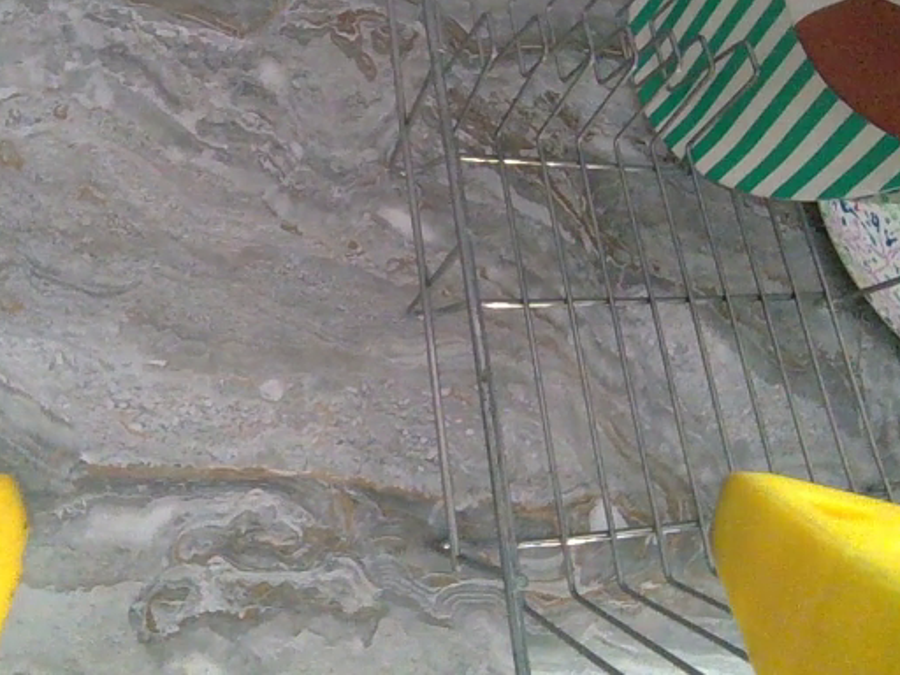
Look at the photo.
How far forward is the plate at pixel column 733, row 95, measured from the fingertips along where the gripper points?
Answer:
31 cm
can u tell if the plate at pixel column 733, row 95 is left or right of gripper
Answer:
right
